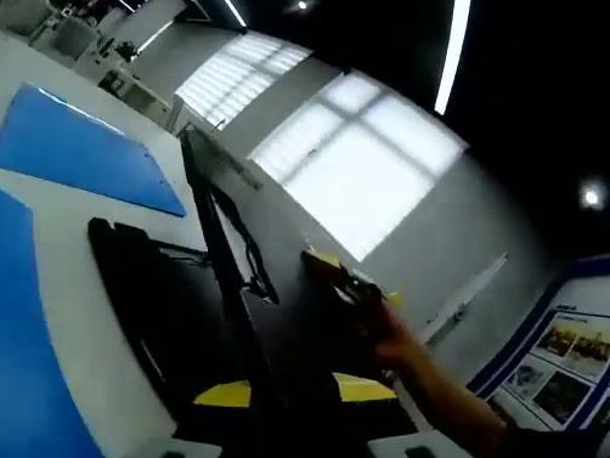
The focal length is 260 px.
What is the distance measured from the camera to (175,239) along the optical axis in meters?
0.298

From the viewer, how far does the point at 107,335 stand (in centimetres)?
11.5

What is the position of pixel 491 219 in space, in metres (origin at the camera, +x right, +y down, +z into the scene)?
(1.846, -0.156, 2.061)

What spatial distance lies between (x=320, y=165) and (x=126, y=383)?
104.26 inches

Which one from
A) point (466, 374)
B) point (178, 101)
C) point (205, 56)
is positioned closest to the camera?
point (178, 101)

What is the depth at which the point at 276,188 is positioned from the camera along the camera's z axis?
106.24 inches

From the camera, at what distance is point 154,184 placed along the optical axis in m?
0.355

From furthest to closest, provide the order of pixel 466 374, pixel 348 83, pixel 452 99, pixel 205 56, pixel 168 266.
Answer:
1. pixel 205 56
2. pixel 348 83
3. pixel 452 99
4. pixel 466 374
5. pixel 168 266

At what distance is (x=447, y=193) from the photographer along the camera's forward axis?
223.5cm

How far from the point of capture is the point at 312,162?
2658 millimetres

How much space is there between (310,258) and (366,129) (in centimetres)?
263.3

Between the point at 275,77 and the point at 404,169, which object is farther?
the point at 275,77

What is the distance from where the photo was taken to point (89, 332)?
0.342 ft

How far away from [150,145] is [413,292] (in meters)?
2.258

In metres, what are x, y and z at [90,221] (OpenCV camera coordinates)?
(-0.183, -0.013, 0.164)

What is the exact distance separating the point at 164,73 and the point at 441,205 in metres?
5.364

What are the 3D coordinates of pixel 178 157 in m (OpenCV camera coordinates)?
(-0.386, -0.230, 0.703)

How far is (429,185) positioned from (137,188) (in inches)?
98.53

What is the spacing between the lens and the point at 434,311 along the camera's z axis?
2.050 meters

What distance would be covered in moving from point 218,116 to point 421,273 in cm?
316.7

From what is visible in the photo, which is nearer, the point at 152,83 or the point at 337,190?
the point at 337,190

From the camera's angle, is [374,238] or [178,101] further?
[374,238]

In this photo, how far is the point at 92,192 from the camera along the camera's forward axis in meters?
0.206
